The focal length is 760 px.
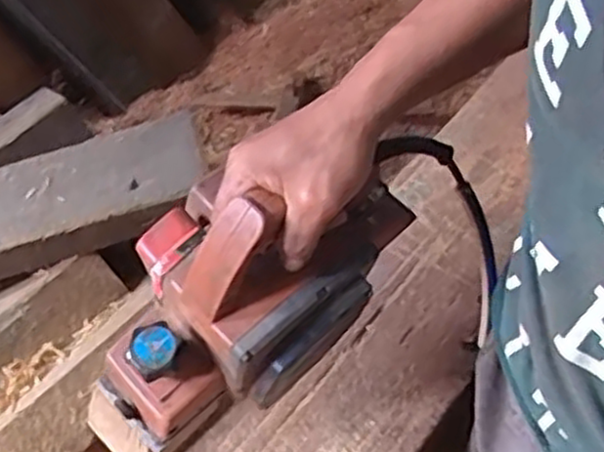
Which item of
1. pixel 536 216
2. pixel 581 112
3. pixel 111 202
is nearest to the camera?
pixel 581 112

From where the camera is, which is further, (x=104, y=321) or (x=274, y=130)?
(x=104, y=321)

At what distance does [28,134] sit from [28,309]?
0.836ft

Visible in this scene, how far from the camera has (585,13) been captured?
30.5 cm

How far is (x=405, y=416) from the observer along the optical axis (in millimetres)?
702

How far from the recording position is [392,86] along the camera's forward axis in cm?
48.9

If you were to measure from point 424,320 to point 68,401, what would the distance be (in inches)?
14.73

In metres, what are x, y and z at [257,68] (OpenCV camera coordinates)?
(-0.074, -0.260, 1.254)

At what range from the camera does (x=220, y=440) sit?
702 millimetres

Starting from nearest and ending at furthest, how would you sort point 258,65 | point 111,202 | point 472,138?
point 111,202, point 472,138, point 258,65

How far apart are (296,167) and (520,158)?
45.3 cm

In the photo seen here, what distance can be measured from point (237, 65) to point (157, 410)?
881 mm

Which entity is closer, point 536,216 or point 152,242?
point 536,216

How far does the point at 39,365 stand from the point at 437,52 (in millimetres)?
555

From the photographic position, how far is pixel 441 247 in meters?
0.812

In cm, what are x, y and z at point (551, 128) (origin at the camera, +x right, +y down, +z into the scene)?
(11.9, -4.6, 36.4)

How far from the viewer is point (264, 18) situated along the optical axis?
141.7 cm

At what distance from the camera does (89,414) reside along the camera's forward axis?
75.9cm

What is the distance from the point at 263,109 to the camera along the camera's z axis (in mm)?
1179

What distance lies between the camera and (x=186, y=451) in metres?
0.696

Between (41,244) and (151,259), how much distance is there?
29.1cm

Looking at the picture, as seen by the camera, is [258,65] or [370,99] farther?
[258,65]

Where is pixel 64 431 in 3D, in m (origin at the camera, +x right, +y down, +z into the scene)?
(-0.245, 0.212, 0.768)
